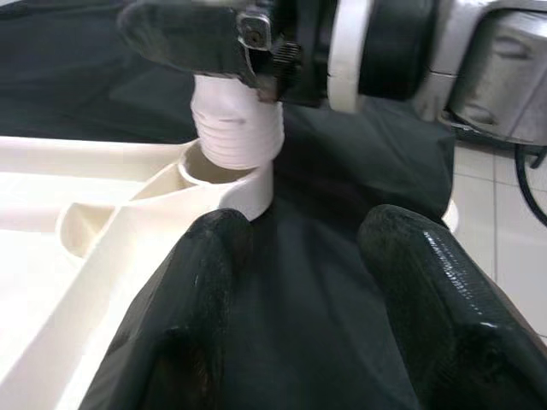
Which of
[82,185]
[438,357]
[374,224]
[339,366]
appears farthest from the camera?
[82,185]

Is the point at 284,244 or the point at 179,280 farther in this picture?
the point at 284,244

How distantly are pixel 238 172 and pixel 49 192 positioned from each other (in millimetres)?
122

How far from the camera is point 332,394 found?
0.450 ft

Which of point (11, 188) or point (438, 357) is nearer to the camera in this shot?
point (438, 357)

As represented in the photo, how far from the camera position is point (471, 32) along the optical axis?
107mm

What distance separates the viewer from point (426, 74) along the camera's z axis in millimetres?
119

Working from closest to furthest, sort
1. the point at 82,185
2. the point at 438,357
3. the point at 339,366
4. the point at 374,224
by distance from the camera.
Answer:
the point at 438,357
the point at 374,224
the point at 339,366
the point at 82,185

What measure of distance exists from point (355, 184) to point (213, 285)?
0.588ft

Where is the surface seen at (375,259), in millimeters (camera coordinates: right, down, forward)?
(25, 14, 88)

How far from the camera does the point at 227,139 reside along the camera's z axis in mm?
166

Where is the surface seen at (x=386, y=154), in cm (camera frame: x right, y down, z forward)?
(8.1, -3.7, 25.3)

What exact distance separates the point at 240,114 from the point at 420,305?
11.5 cm

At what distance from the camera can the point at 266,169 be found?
192 mm

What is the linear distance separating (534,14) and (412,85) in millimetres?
37

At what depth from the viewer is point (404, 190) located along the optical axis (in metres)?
0.229

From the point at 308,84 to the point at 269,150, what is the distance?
0.060 meters

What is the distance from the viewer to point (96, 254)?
15.1 centimetres

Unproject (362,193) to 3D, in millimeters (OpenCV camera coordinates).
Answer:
(56, -7, 224)

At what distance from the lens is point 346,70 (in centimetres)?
11.7

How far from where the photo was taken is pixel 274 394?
5.42 inches

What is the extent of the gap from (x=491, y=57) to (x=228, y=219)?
9.3 centimetres

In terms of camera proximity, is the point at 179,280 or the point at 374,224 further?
the point at 374,224
